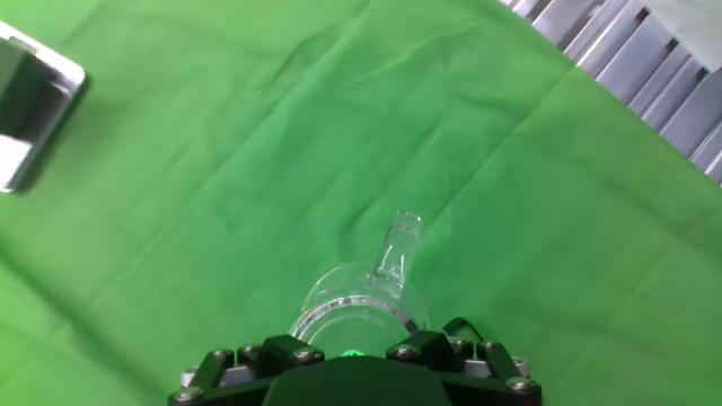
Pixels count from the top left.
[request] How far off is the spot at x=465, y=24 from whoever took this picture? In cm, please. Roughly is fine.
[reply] 45cm
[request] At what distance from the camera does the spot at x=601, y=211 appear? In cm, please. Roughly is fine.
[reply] 47cm
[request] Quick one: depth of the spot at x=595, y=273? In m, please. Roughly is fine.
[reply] 0.47m
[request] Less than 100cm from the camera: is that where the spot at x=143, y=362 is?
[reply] yes
